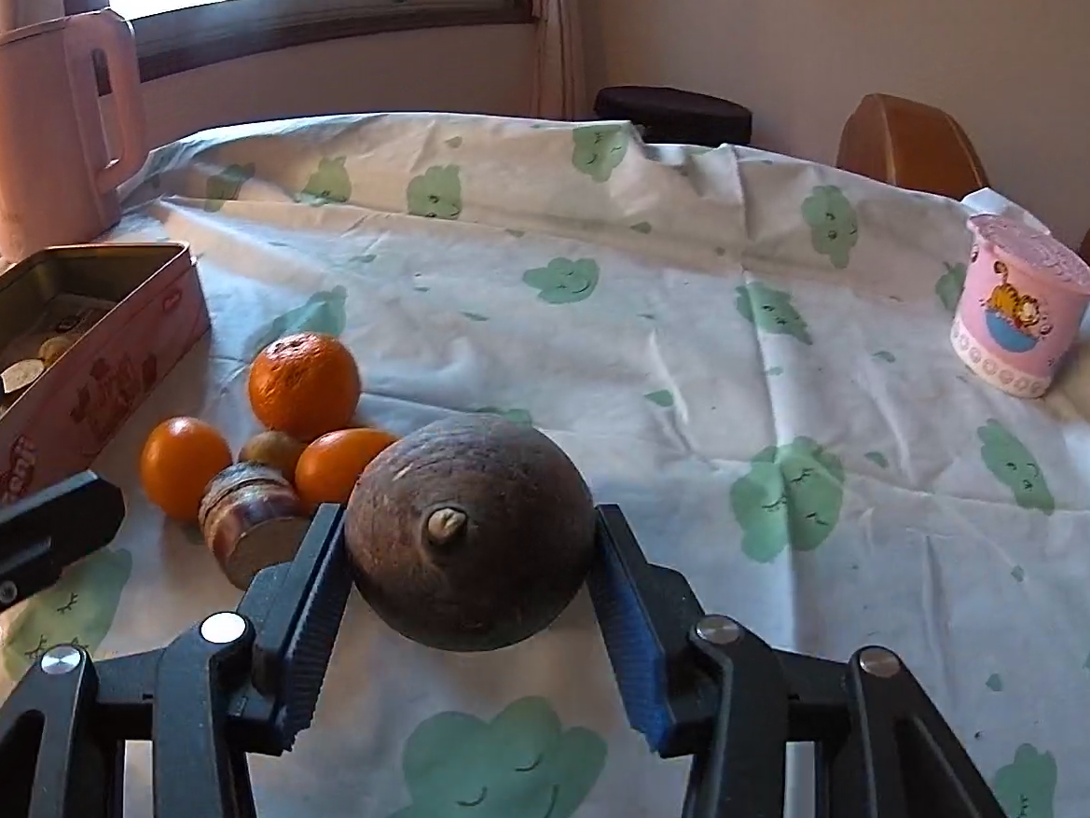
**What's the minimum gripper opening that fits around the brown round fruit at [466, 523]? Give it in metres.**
Approximately 0.044 metres.

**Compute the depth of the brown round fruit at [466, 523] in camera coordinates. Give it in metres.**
That's 0.088 metres.

